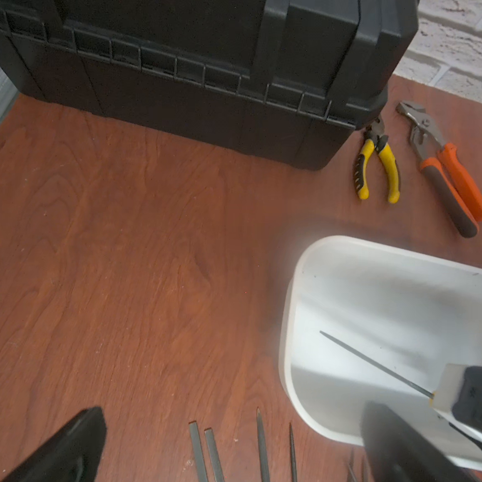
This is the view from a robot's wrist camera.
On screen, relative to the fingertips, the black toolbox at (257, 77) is higher.
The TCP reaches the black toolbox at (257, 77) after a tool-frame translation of 0.8 inches to the right, 4.3 inches up and 9.0 inches forward.
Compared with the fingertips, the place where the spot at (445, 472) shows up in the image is lower.
